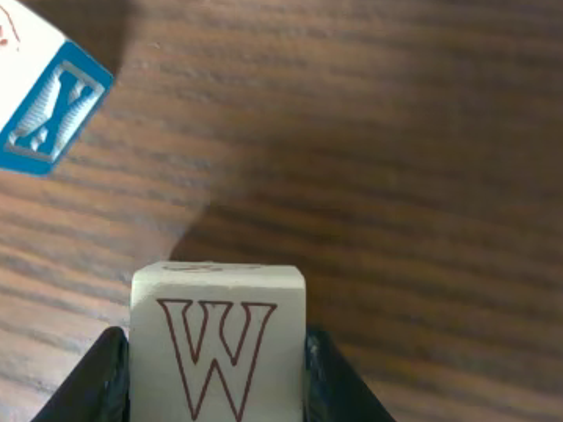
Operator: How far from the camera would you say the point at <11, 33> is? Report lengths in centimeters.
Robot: 9 centimeters
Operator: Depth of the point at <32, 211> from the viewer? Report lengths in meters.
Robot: 0.12 meters
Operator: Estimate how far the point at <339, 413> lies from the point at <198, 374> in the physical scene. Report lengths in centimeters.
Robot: 3 centimeters
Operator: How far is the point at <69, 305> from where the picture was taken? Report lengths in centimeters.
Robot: 12 centimeters
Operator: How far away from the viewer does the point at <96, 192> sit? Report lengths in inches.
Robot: 5 inches
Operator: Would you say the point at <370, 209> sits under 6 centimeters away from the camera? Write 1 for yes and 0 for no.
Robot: 0
